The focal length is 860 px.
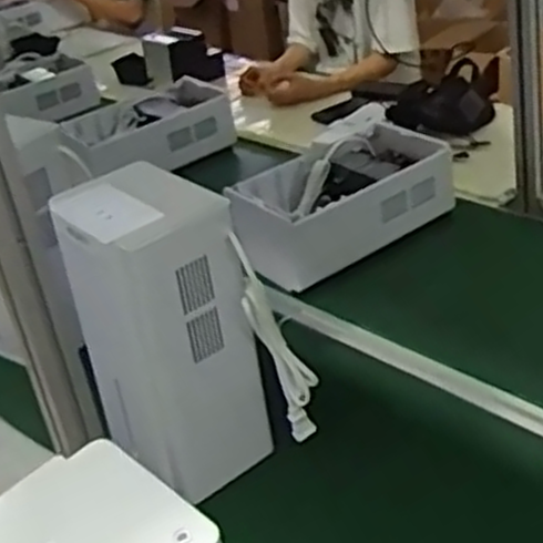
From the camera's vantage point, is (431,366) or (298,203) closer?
(431,366)

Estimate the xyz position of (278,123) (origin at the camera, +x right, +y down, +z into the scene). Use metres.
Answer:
(0.018, -0.353, 2.010)

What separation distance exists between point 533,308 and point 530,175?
23.6 cm

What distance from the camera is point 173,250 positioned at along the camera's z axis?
90.4cm

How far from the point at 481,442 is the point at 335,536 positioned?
206 mm

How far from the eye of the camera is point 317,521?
1.058 metres

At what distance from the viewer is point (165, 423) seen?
103.8 centimetres

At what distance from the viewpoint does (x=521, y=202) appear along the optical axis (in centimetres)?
148.5

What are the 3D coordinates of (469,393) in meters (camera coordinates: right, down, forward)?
(0.255, 0.155, 1.125)

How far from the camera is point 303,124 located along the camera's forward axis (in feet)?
6.503

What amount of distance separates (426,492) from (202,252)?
15.73 inches

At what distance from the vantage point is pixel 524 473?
3.360ft

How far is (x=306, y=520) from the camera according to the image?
1060 millimetres

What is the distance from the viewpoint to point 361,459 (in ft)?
3.521

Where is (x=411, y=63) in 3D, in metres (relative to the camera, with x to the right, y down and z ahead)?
(0.373, -0.552, 2.223)

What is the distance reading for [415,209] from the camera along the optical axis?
144.4 centimetres

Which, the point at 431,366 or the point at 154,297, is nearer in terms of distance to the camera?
the point at 154,297

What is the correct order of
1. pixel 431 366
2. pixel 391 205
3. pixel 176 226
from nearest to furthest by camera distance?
1. pixel 176 226
2. pixel 431 366
3. pixel 391 205

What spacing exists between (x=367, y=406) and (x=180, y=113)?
2.994 ft

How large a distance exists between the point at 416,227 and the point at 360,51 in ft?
2.896

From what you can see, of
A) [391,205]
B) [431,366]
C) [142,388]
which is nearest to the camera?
[142,388]

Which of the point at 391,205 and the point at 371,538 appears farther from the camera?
the point at 391,205

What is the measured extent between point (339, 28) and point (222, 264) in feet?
4.907
